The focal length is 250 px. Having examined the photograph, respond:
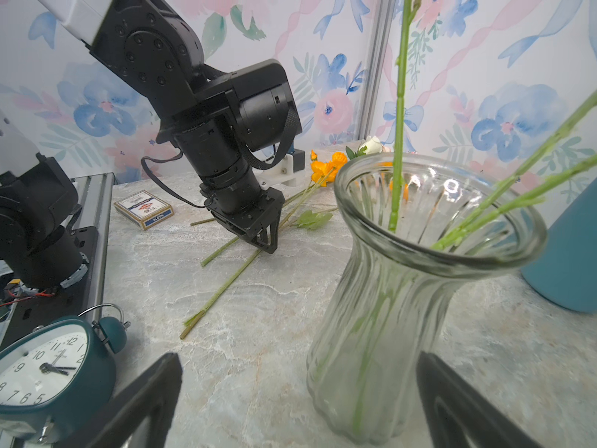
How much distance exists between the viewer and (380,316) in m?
0.149

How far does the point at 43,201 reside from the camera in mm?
271

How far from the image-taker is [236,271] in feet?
1.220

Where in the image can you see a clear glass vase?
(406,271)

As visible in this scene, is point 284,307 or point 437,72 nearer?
point 284,307

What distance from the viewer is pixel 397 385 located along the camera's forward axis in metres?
0.178

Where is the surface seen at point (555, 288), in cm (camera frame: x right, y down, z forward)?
(34.7, 8.2, 33.8)

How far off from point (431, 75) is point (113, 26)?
0.673 m

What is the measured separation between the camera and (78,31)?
0.179 metres

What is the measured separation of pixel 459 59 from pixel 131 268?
2.459 ft

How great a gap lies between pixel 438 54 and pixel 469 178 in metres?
0.609

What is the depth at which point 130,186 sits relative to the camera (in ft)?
1.764

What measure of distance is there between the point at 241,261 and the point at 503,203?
0.328m

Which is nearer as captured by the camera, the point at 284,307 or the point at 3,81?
the point at 284,307

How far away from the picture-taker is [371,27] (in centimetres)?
69.5

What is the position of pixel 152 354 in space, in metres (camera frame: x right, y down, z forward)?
(-0.159, 0.134, 0.275)

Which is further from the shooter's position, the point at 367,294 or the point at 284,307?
the point at 284,307

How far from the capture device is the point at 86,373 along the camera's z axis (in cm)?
21.5
